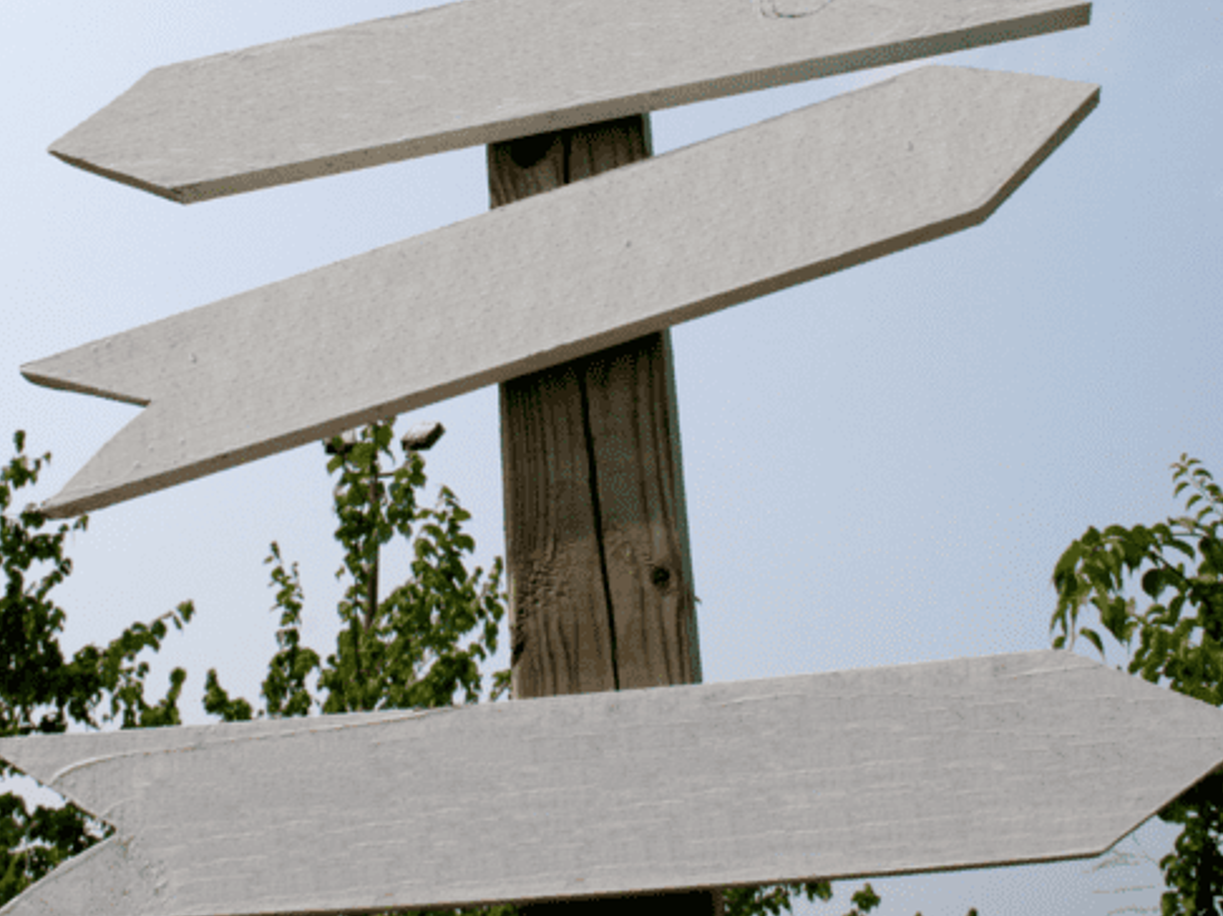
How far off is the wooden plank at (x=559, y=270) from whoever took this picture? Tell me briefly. The wooden plank at (x=559, y=270) lies at roughly 109.8 cm from the camera.
